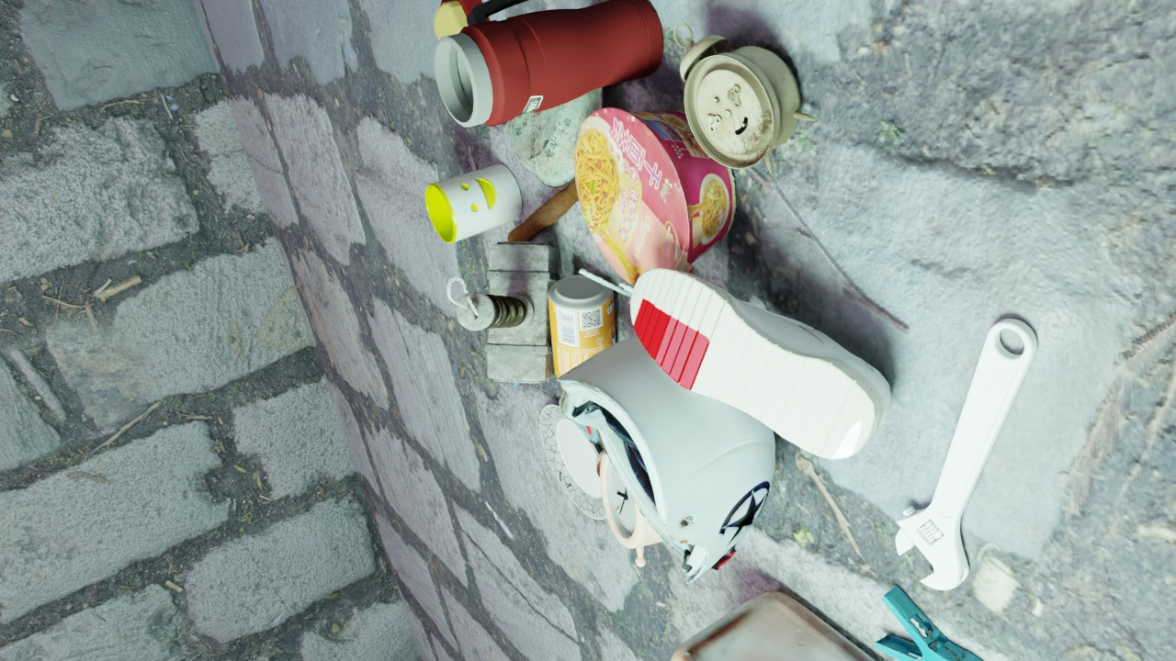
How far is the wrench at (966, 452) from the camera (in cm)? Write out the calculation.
Edges: (1009, 316), (927, 587)
True span across the view ~ 22.0 cm
Span in pixels = sqrt((1009 - 927)**2 + (587 - 316)**2) = 283 px
Focal length ~ 840 px
Depth = focal length * true span / span in pixels = 840 * 22.0 / 283 = 65.3 cm
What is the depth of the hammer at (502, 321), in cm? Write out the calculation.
Edges: (502, 242), (502, 382)
True span across the view ~ 16.0 cm
Span in pixels = 382 - 242 = 140 px
Depth = focal length * true span / span in pixels = 840 * 16.0 / 140 = 96.0 cm
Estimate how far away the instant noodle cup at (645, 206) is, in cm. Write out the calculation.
Edges: (635, 111), (634, 283)
True span across the view ~ 16.3 cm
Span in pixels = sqrt((635 - 634)**2 + (283 - 111)**2) = 172 px
Depth = focal length * true span / span in pixels = 840 * 16.3 / 172 = 79.6 cm
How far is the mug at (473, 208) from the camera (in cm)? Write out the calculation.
Edges: (428, 217), (519, 187)
True span across the view ~ 12.9 cm
Span in pixels = sqrt((519 - 428)**2 + (217 - 187)**2) = 96 px
Depth = focal length * true span / span in pixels = 840 * 12.9 / 96 = 112.9 cm
